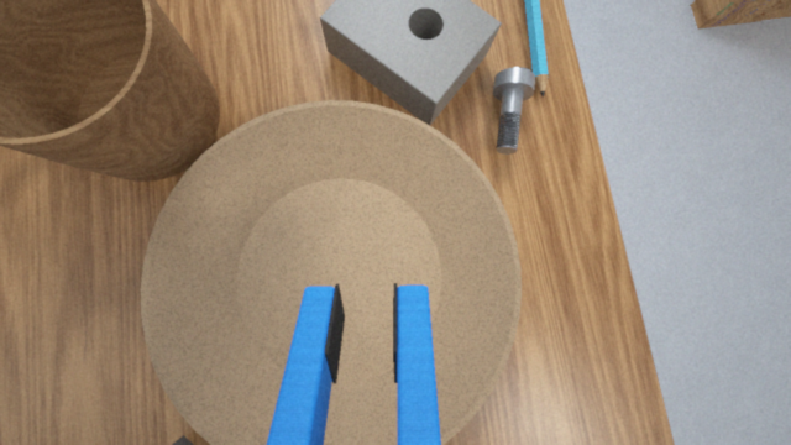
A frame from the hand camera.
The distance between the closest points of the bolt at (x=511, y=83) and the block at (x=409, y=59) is 0.5 inches.
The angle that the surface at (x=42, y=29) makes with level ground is 86°.
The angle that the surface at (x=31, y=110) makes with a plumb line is 5°.
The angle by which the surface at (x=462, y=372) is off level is 34°.
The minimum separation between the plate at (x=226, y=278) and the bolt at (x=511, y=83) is 1.0 inches.
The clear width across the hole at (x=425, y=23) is 0.7 inches.
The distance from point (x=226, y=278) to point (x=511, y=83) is 7.4 inches.
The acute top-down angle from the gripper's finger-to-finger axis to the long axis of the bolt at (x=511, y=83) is 81°.
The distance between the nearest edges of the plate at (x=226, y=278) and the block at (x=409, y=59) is 0.4 inches.
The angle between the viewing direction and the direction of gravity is 9°.
